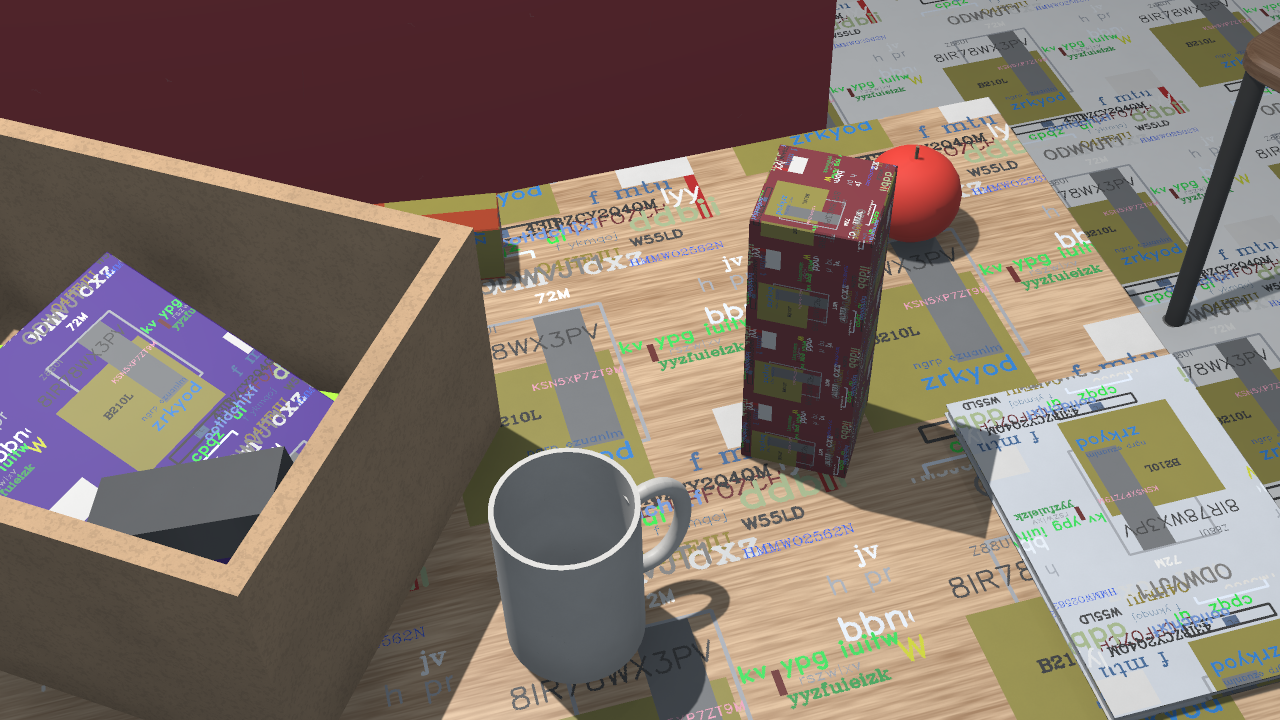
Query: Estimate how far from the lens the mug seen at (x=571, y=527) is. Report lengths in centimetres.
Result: 86
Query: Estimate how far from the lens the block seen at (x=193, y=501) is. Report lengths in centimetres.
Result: 79
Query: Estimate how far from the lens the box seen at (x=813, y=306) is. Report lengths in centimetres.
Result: 84
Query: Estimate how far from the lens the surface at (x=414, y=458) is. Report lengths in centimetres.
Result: 85
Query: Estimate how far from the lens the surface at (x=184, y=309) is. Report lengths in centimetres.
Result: 91
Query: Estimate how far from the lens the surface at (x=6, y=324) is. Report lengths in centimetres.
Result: 104
